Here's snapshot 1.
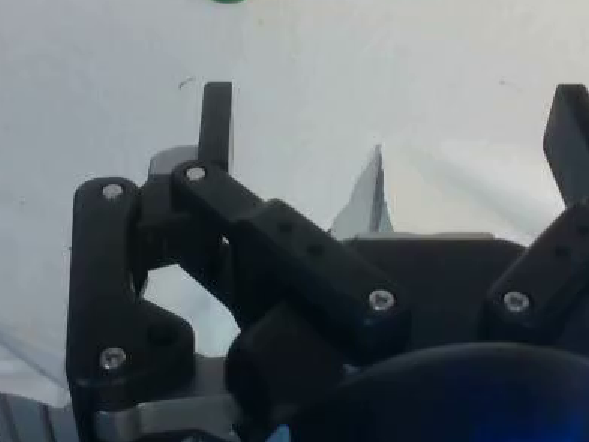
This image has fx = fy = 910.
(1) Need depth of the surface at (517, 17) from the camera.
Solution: 610 mm
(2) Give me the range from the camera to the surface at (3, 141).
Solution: 698 mm
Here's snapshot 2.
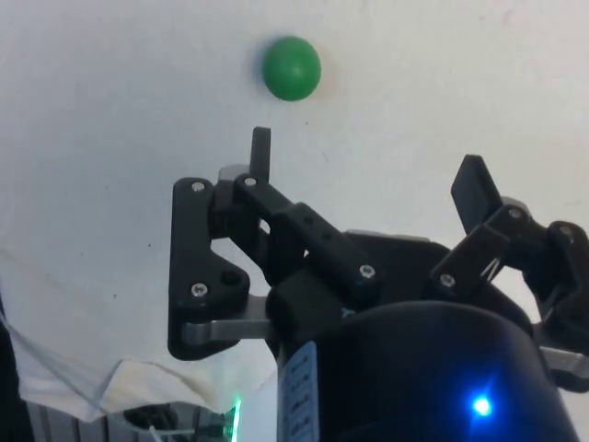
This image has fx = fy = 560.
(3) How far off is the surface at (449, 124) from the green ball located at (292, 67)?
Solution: 147 mm
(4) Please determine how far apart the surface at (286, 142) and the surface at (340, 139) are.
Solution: 45 mm
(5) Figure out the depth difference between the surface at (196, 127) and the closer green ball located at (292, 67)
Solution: 83 mm
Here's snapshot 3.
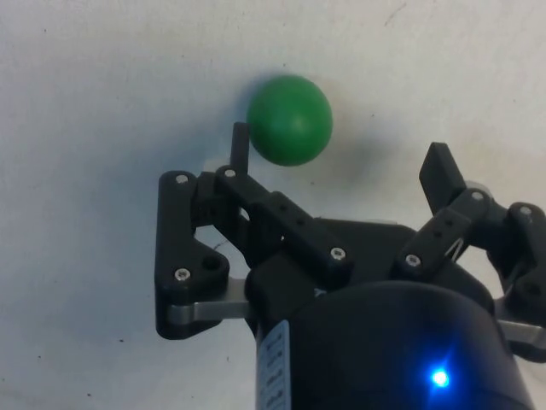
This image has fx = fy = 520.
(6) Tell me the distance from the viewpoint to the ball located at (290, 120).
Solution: 229 mm
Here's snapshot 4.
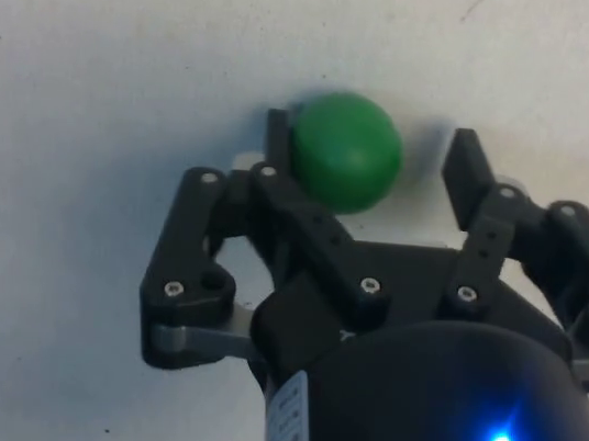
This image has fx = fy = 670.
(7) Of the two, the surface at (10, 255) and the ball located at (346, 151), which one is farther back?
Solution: the surface at (10, 255)
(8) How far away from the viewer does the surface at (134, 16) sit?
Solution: 230 mm
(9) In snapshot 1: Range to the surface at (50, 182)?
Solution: 728 mm
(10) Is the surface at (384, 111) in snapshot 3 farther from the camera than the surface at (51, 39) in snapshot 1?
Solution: no
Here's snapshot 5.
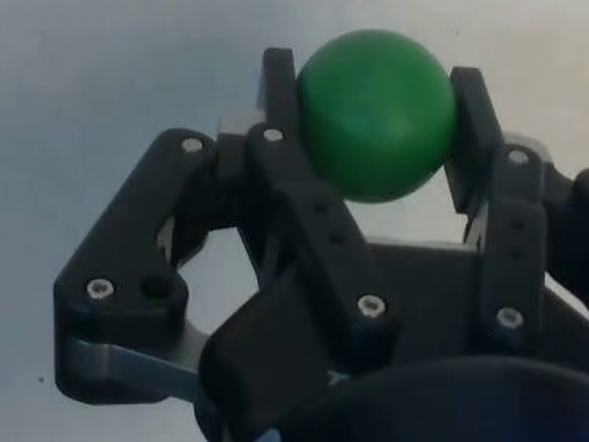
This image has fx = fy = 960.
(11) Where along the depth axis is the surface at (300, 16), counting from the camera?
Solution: 337 mm
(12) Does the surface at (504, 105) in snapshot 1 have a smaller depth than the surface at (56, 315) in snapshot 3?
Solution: no
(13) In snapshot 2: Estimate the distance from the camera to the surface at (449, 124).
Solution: 452 mm
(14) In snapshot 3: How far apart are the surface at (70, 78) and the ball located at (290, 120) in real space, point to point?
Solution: 117 mm
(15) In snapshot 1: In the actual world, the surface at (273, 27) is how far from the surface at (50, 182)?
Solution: 235 mm
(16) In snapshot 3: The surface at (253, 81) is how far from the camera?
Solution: 263 mm
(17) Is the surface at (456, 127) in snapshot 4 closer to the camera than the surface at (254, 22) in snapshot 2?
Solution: yes
